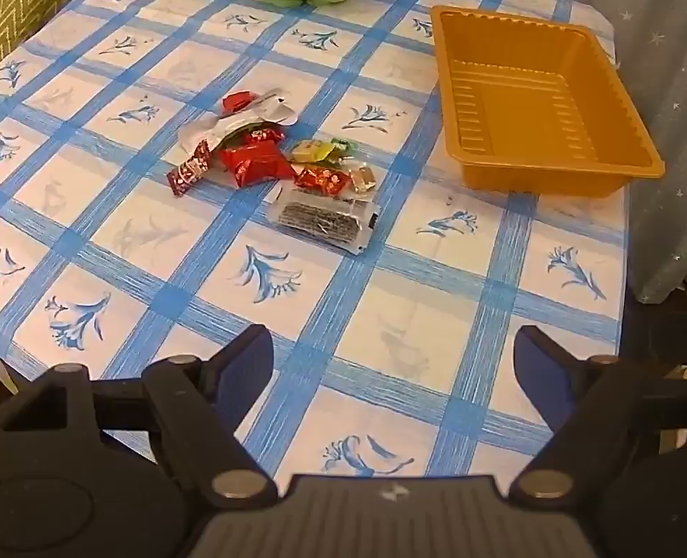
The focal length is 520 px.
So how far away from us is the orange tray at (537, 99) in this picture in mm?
567 millimeters
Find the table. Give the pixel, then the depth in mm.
(337, 324), 396 millimeters
